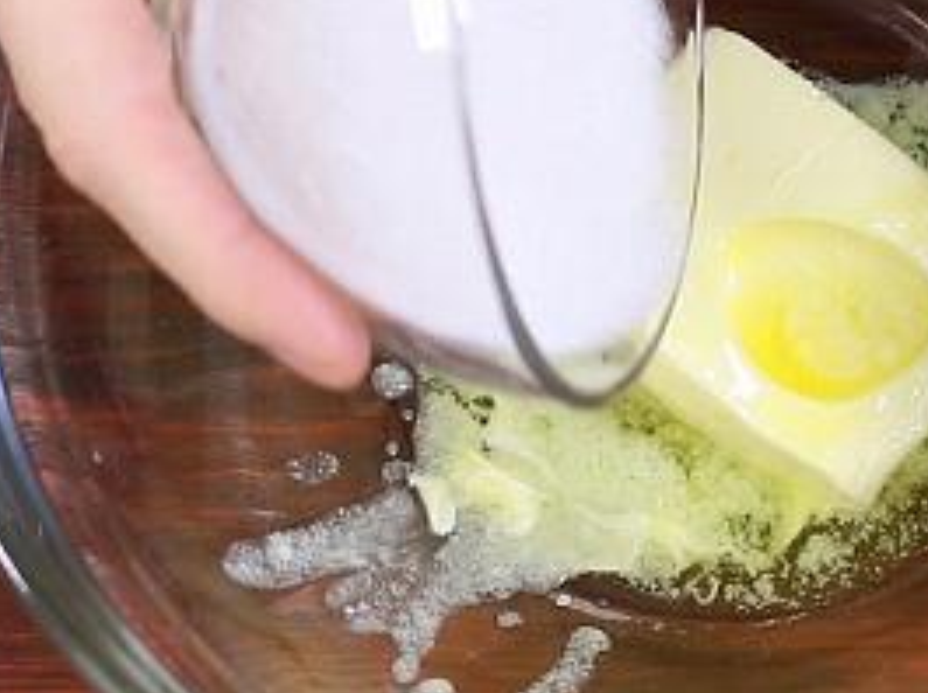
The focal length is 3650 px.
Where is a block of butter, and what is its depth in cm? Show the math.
Position in the image: (828, 288)
Opposite edges: (747, 40), (873, 498)
Span in pixels = √((873 - 747)² + (498 - 40)²) = 475 px
Actual span ≈ 7.8 cm
Distance from the camera = focal length × actual span / span in pixels = 3650 × 7.8 / 475 = 59.9 cm
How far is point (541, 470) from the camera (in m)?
0.604
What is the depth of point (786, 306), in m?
0.598
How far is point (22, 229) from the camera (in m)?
0.574
